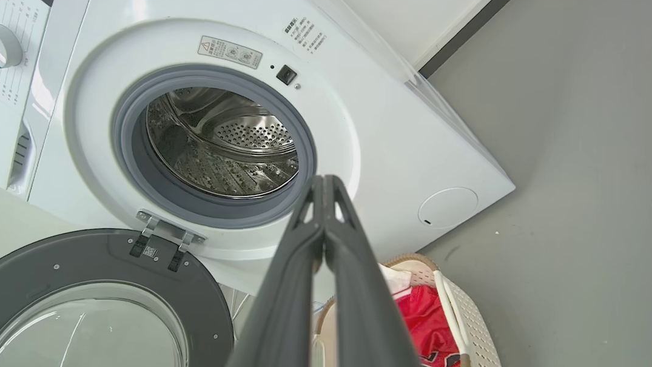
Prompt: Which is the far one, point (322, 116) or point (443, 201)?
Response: point (443, 201)

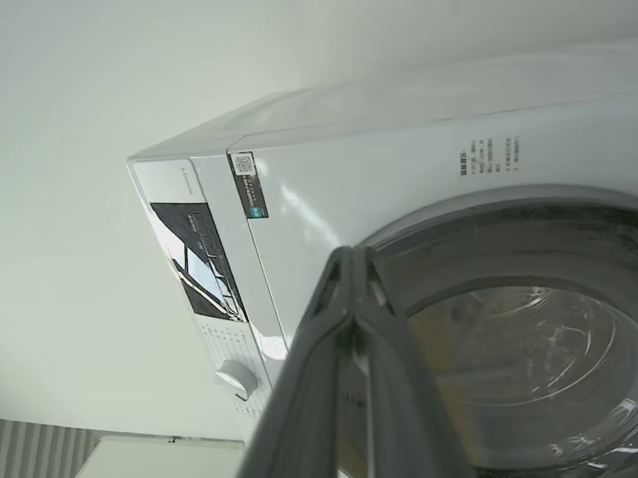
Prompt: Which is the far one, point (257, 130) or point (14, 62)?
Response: point (14, 62)

